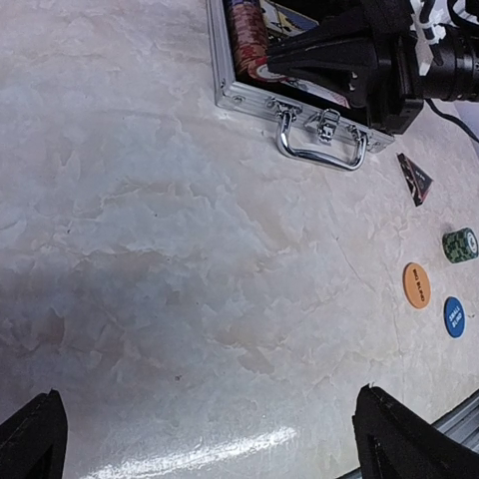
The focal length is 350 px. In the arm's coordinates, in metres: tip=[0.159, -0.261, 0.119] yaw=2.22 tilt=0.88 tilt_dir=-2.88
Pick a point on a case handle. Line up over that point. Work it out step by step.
Case handle: at (318, 156)
Where the gripper would land: (128, 387)
Offset right in the picture ≈ 0.164 m
Offset up in the picture ≈ 0.191 m
Picture right, in the arm's axes = (cos(yaw), sin(yaw)) = (cos(2.22), sin(2.22)) = (-0.605, 0.797)
Picture up, in the arm's axes = (-sin(yaw), cos(yaw)) = (-0.797, -0.605)
Move = offset right × picture right + offset up × picture up = 0.164 × (-0.605, 0.797) + 0.191 × (-0.797, -0.605) = (-0.251, 0.015) m
New position = tip + move = (0.159, -0.261) + (-0.251, 0.015) = (-0.092, -0.246) m
Distance to move = √((-0.251)² + 0.015²) = 0.251 m
Lined up already (within 0.02 m)? 0.251 ≥ 0.02, so no
